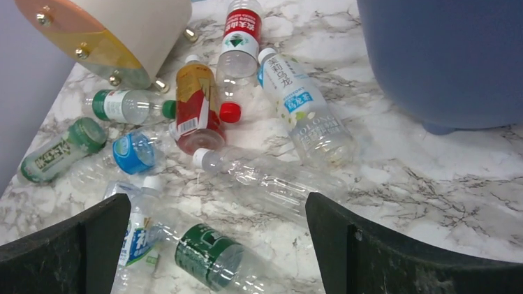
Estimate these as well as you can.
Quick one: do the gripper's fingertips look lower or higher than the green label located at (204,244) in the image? Higher.
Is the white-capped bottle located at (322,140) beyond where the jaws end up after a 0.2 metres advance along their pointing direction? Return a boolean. False
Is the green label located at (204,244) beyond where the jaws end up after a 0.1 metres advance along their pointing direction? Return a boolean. False
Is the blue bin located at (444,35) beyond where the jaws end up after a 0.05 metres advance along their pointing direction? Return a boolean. True
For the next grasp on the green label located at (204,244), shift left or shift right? Left.
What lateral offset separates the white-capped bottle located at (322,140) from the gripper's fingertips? 111 millimetres right.
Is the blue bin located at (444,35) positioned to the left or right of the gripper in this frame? Right.
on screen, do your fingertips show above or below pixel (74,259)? Above.
